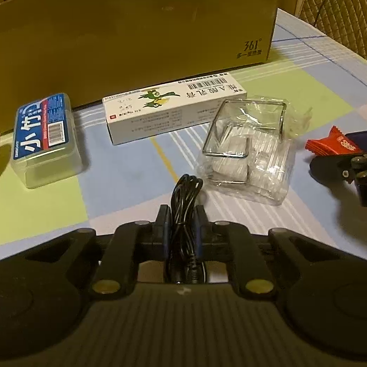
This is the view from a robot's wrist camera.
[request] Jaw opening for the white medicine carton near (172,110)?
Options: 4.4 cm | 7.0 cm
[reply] 4.4 cm
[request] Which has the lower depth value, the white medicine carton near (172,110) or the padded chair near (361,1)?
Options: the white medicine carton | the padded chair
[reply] the white medicine carton
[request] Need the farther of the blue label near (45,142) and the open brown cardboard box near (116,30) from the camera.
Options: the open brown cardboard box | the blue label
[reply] the open brown cardboard box
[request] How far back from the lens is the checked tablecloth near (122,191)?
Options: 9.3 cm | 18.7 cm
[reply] 18.7 cm
